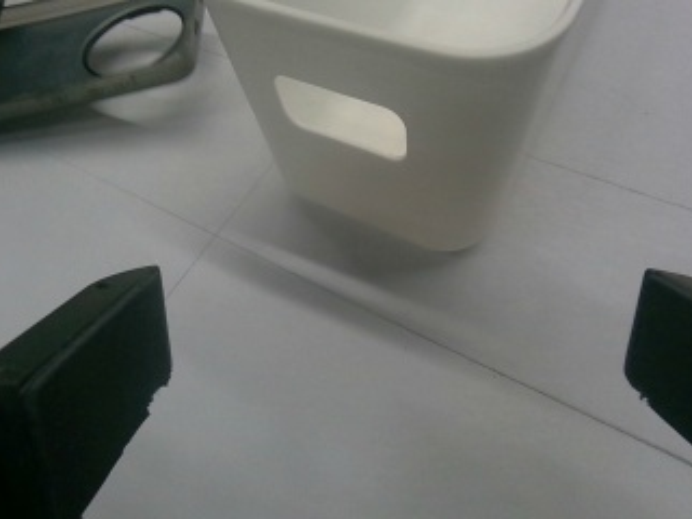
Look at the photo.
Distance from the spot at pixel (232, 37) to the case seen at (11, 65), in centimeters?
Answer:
It's about 19.5 centimeters.
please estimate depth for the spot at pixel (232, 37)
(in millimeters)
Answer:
125 millimeters or so.
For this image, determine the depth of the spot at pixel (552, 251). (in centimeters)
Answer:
17.6 centimeters.
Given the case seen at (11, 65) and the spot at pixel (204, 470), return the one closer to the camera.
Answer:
Should be the spot at pixel (204, 470).
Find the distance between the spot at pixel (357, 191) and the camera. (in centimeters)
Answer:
The spot at pixel (357, 191) sits about 16.2 centimeters away.
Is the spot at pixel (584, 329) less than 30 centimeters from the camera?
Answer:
yes
